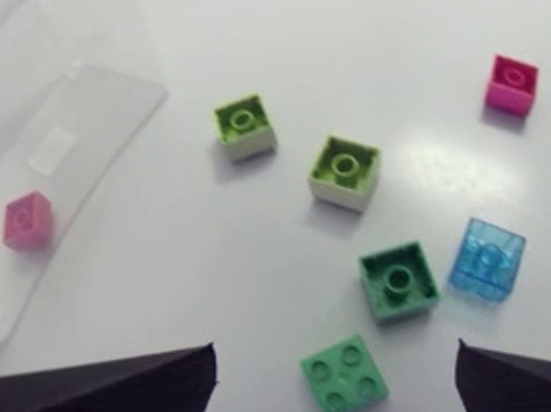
The estimated width of the green brick is 3.2 centimeters.
The image puts the green brick at a depth of 19.3 centimeters.
Measured point to point, the green brick at pixel (343, 376) and the scattered small plastic bricks at pixel (393, 283) are 5.4 centimeters apart.
The camera sees the scattered small plastic bricks at a depth of 21.7 centimeters.
